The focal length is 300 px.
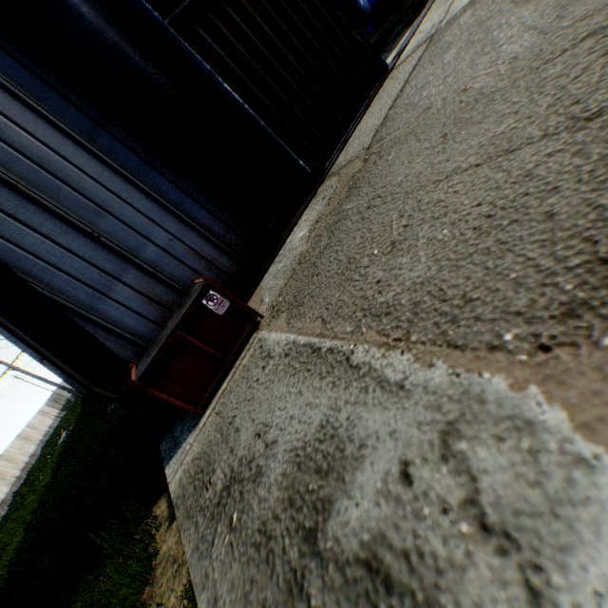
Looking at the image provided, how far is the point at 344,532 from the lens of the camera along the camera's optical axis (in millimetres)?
2010

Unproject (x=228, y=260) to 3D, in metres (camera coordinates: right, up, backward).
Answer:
(-1.69, 0.97, -6.79)

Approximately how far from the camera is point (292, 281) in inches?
210

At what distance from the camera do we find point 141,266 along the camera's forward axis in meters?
5.92

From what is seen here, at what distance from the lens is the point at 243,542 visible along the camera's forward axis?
8.67ft

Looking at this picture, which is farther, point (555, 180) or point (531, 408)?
point (555, 180)

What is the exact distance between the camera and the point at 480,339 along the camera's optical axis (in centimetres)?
206

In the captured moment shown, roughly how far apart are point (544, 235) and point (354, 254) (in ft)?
7.39

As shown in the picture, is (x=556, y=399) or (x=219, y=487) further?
(x=219, y=487)

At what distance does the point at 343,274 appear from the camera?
407 centimetres

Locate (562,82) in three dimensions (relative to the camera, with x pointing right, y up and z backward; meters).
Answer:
(2.49, 2.14, -2.93)

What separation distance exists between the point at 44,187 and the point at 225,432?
203 inches

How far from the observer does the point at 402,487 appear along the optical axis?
1892mm

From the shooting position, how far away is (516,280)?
211 cm

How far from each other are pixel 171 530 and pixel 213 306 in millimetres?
3749

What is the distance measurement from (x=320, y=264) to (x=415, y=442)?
3.26m

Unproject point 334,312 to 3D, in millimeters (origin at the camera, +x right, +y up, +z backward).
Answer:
(374, -98, -3684)

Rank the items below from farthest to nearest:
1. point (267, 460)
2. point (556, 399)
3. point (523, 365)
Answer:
point (267, 460) > point (523, 365) > point (556, 399)

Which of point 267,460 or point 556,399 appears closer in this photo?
point 556,399

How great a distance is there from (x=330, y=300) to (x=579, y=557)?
3012 mm

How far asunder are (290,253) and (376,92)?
5.95 m

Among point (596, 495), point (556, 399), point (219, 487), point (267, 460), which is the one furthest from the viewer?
point (219, 487)

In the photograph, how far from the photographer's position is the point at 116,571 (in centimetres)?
538
